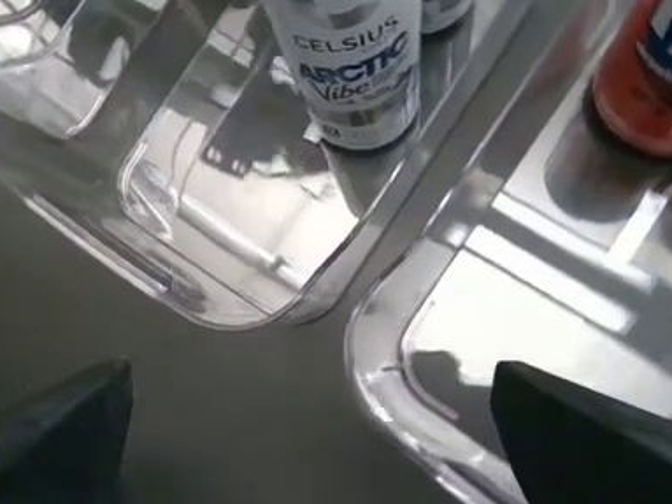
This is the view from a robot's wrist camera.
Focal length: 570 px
How far is point 220,74 from where the picture was taken, in millimetres? No need to be exact. Just the number. 328
Does point 413,67 lie farther from the camera than point 590,127? (Y/N) N
distance camera point 79,308
I need it in millimetres. No need to be exact. Just the number. 308
distance from camera to point 395,130, in millimetres? No need to be exact. Just the number. 289
What's the length of the vector from point 644,304 to point 413,67, in millimetres? No need to be exact. Just the number. 148
